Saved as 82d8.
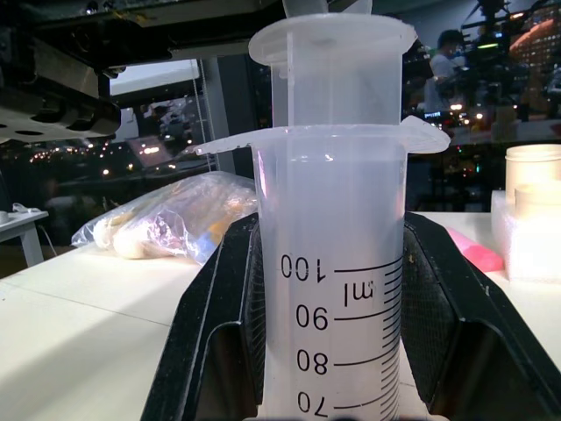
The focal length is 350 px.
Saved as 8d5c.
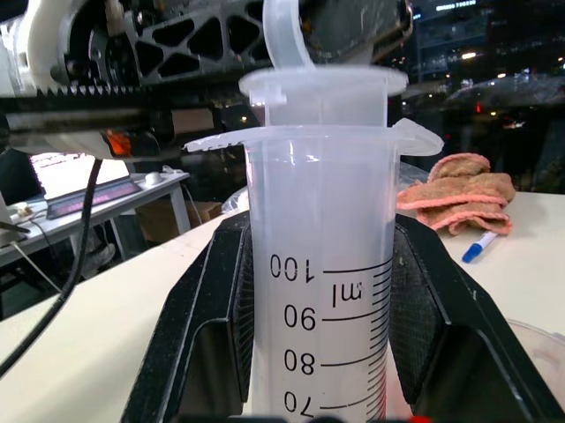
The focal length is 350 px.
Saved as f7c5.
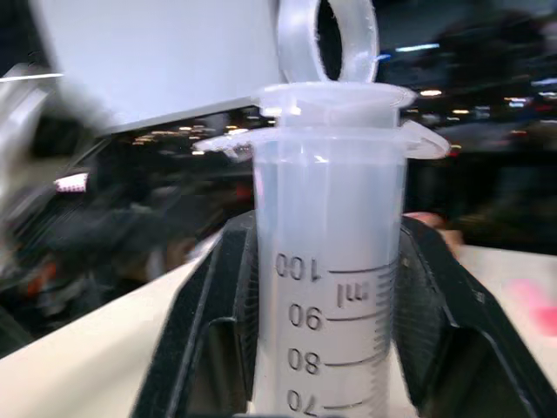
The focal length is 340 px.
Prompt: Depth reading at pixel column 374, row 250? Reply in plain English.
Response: 0.070 m or so.

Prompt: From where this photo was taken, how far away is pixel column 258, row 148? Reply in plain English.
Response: It's about 0.073 m away.

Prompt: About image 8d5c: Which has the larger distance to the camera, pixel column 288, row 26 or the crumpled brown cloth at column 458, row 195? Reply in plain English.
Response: The crumpled brown cloth at column 458, row 195 is more distant.

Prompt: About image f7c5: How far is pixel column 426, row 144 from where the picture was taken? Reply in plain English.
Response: 0.077 m from the camera.

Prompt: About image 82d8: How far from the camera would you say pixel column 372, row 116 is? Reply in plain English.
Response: The camera is 0.073 m from pixel column 372, row 116.

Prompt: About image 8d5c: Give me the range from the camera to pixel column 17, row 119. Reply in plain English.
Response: 0.102 m from the camera.

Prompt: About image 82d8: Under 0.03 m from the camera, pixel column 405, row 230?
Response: No

